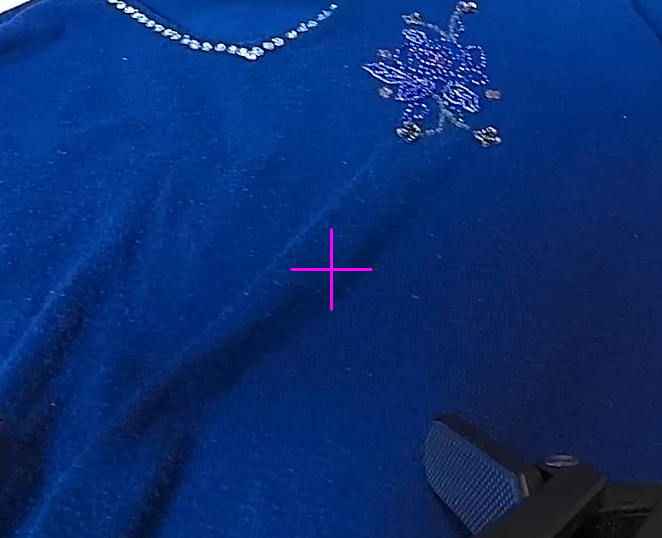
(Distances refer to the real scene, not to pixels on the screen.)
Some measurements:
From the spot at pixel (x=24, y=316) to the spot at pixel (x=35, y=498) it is 6.6cm.
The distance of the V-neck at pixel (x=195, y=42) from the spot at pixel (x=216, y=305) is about 16.9cm.
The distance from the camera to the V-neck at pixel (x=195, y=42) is 30.6cm.
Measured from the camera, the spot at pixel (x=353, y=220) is 21.8cm away.
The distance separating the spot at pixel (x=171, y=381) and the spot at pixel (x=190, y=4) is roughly 24.1cm.
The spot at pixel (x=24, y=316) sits 19.4cm from the camera.
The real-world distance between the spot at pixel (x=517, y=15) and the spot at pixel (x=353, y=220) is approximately 18.3cm.
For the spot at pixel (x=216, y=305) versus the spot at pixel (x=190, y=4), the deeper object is the spot at pixel (x=190, y=4).
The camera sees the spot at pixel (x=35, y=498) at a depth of 15.3cm.
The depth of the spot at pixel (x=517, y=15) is 31.9cm.
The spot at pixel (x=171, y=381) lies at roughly 17.3cm from the camera.
